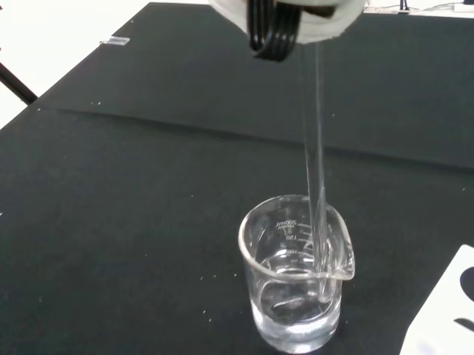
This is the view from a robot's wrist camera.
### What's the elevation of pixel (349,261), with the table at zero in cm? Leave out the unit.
9.2

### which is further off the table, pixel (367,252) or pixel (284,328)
pixel (284,328)

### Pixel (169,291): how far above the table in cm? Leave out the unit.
0.0

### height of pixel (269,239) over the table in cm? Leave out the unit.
6.3

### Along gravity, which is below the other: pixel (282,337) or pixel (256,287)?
pixel (282,337)

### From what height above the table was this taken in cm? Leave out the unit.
32.1

